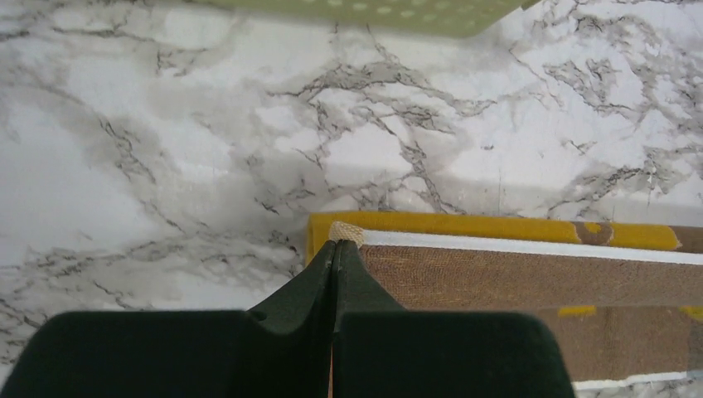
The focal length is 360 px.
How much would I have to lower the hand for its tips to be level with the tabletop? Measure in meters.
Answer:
0.077 metres.
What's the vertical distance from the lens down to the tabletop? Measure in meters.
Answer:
0.223 metres.
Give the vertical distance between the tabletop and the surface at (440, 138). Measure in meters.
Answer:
0.000 metres.
